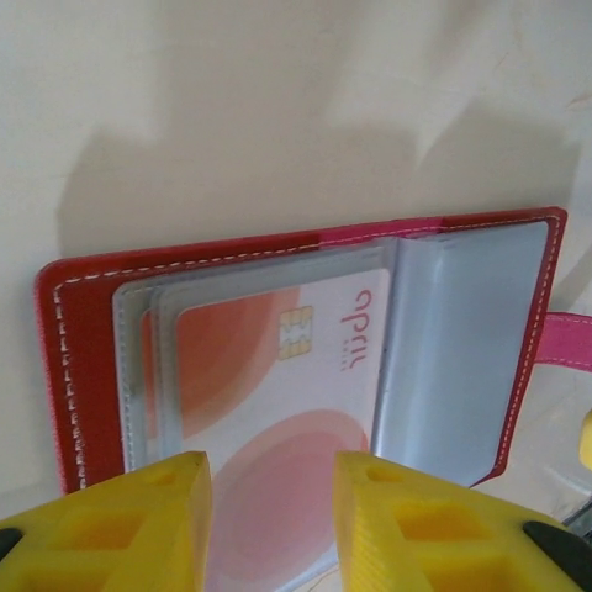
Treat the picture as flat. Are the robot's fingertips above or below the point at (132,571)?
above
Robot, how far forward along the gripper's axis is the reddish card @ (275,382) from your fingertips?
1.8 cm
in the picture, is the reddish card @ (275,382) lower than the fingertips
no
